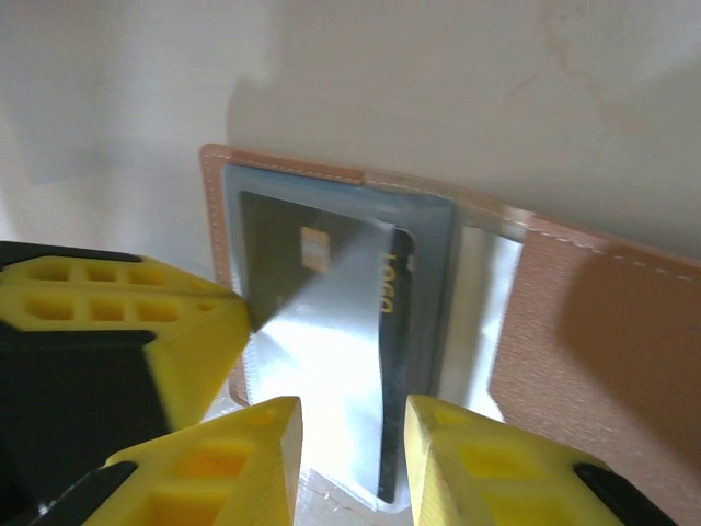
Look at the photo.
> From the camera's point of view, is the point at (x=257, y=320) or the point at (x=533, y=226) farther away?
The point at (x=257, y=320).
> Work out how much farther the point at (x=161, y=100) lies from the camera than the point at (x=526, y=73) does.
6.6 centimeters.
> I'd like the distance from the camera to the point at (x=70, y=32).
16.3 centimeters.
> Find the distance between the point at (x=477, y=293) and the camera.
10.1 centimeters.
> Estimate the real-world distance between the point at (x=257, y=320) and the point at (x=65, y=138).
14.3 centimeters.
